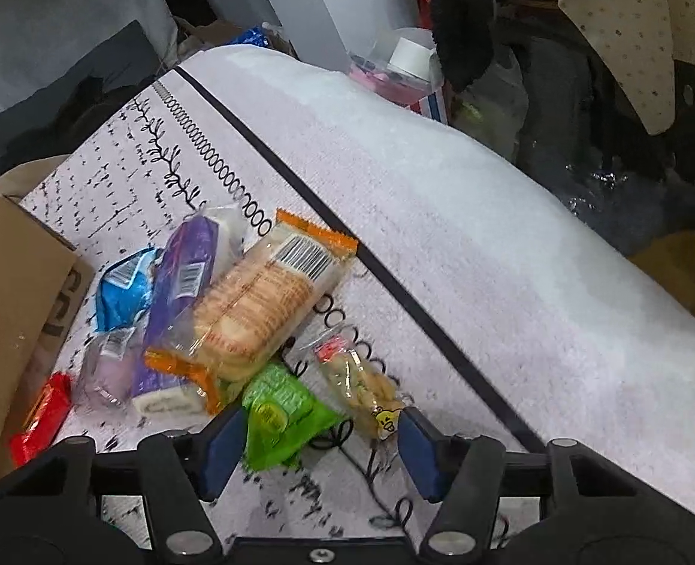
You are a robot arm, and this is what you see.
### Would you say the spot at (x=218, y=320) or the spot at (x=619, y=387) is farther from the camera?
The spot at (x=218, y=320)

### When you look at this photo, can you tell me which of the two, the spot at (x=305, y=489) or the spot at (x=544, y=78), is positioned farther away from the camera that took it?
The spot at (x=544, y=78)

### Guess how far the green packet located at (x=283, y=415) is from the lens. Give it in cm.
16.8 cm

### How far off is the spot at (x=568, y=241) from whoever took this picture (cm)?
18.3 cm

### If I'm looking through this camera, how far away is the spot at (x=390, y=387) (cm)?
17.5 cm

### Along the viewing direction, how far away is the spot at (x=309, y=208) (cm)?
24.1 cm

